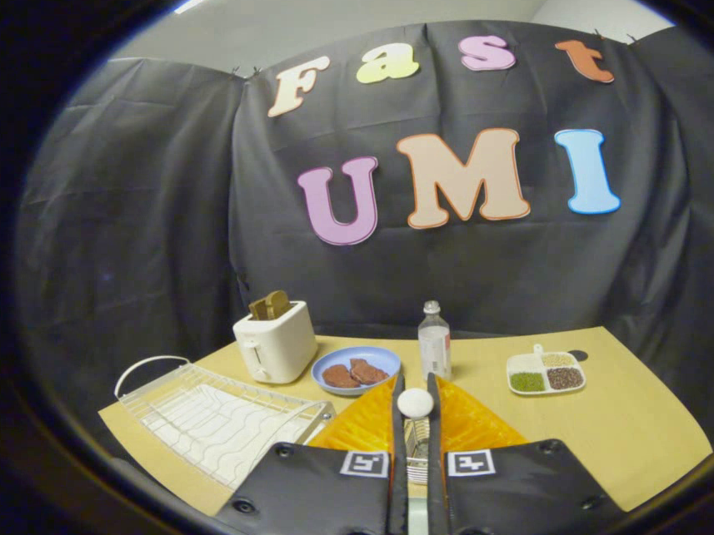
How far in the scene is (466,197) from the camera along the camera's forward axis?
0.660 metres

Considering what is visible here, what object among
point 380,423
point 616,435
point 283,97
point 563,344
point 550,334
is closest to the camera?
point 380,423

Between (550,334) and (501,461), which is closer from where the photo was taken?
(501,461)

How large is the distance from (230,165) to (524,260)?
1.183 m

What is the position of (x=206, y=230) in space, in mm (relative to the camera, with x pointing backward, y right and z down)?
(-972, -618, -168)

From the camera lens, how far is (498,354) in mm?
515

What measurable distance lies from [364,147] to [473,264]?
1.716ft

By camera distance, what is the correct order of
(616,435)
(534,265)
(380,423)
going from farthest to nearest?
(534,265)
(616,435)
(380,423)

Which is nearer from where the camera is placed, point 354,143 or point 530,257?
point 530,257

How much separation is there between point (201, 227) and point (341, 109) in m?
0.719

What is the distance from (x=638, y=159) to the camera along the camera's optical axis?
1.211ft

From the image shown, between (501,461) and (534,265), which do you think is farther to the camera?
(534,265)

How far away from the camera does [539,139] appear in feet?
1.759

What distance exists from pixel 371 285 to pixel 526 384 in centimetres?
56.3

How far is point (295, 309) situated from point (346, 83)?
88.7 cm

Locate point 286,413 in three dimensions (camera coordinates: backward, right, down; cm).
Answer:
(-42.6, -14.8, 30.3)

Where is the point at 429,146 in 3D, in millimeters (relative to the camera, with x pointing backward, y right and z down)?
(-680, 185, -392)

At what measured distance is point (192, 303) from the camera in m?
0.919

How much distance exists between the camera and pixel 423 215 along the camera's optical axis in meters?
0.725

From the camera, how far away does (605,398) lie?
257 mm

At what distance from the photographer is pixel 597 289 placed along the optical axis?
492mm

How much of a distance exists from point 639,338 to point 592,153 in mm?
616

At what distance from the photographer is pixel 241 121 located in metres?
0.984
